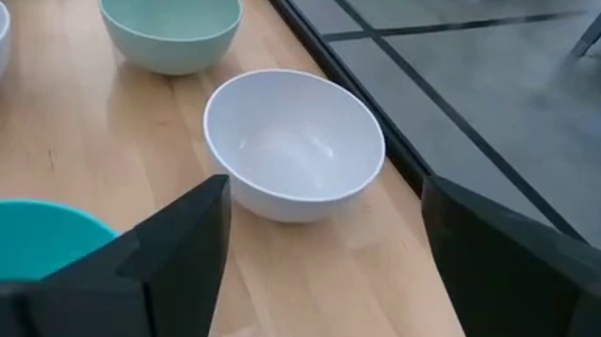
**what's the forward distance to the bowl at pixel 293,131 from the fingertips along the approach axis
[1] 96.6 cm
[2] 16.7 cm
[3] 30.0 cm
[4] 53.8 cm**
3

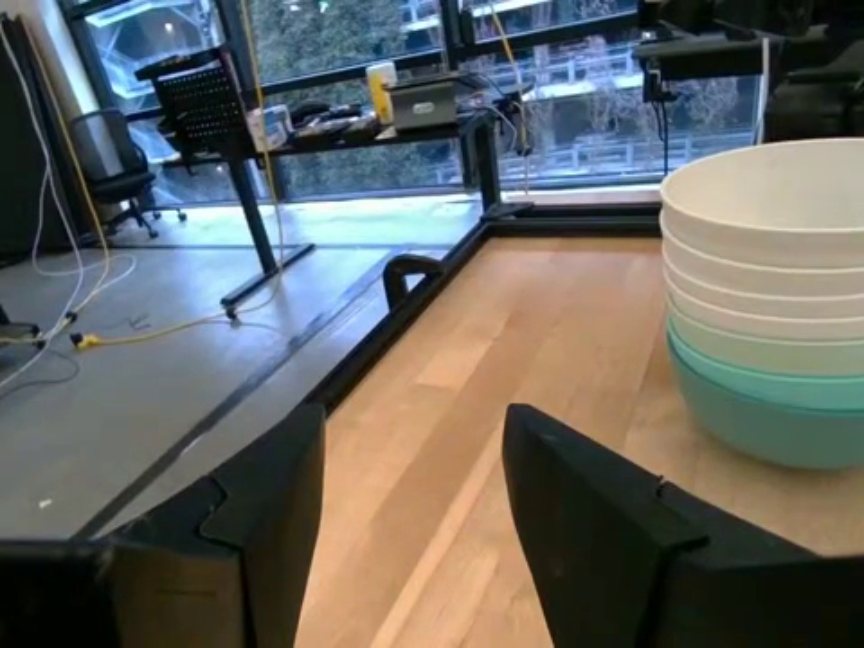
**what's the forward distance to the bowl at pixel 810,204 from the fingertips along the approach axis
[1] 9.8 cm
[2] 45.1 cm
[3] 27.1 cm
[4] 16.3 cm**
3

